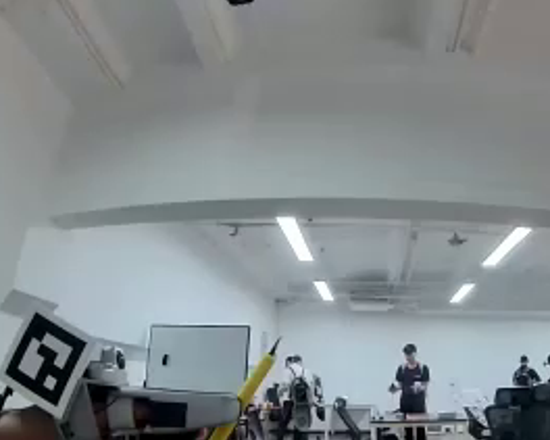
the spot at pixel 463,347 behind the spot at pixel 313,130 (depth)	1.9 m
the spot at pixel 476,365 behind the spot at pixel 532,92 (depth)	2.0 m
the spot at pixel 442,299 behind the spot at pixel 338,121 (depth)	2.4 m
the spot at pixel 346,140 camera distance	1.9 m
